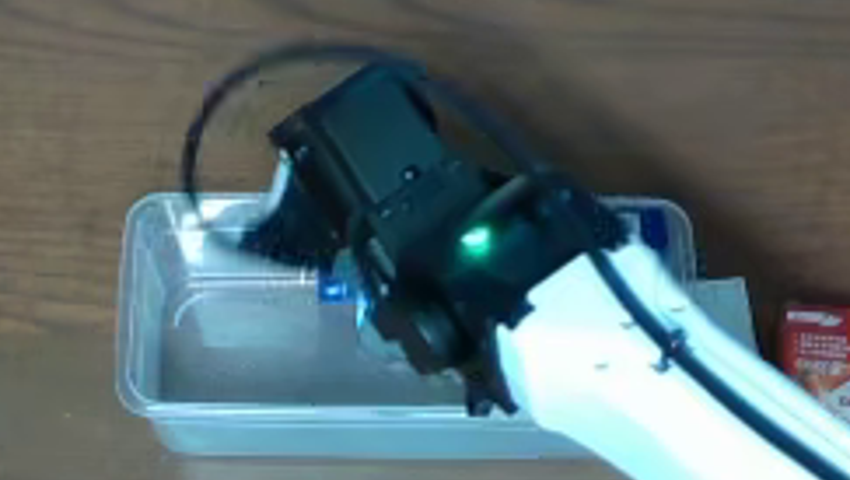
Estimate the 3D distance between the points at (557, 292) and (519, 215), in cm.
4.2
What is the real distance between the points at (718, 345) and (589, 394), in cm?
4.6
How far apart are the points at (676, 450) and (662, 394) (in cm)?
2.0
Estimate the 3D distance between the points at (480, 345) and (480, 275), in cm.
2.7
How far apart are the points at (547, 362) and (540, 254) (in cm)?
4.5
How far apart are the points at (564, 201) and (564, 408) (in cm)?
7.9
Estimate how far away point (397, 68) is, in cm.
63.7
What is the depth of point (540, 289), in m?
0.569
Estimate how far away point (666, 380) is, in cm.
53.1
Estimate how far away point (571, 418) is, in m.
0.575
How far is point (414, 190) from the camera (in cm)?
63.9
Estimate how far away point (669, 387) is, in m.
0.529
